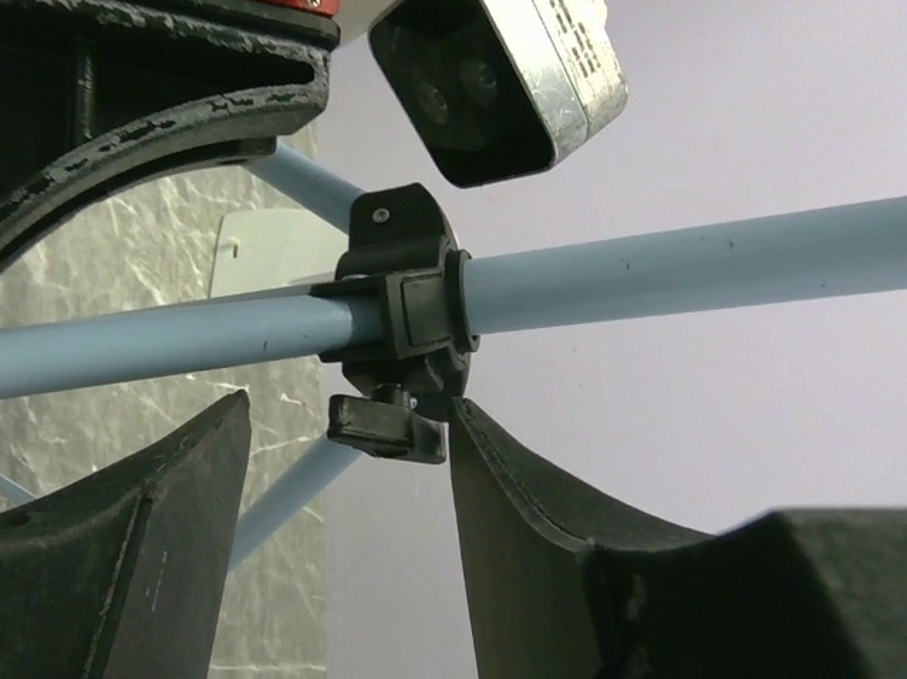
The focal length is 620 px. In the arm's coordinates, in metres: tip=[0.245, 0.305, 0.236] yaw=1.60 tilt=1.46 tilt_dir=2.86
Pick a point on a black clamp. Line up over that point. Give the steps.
Black clamp: pixel (411, 303)
Spot straight below the gripper: (345, 412)
Offset right in the image ~ -0.018 m (measured parallel to the ground, though from here the point appears right of the landing spot)
Offset up in the image ~ 0.018 m
Image right, in the arm's axes = (cos(yaw), sin(yaw)) = (cos(1.60), sin(1.60)) = (-0.029, 1.000)
Image up, in the arm's axes = (-sin(yaw), cos(yaw)) = (-1.000, -0.029)
Move = offset right * image right + offset up * image up = -0.018 * (-0.029, 1.000) + 0.018 * (-1.000, -0.029) = (-0.017, -0.019) m
New position = tip + move = (0.245, 0.305) + (-0.017, -0.019) = (0.228, 0.286) m
Distance to move = sqrt((-0.017)**2 + (-0.019)**2) = 0.025 m
Lined up already (within 0.02 m)? 0.025 >= 0.02, so no
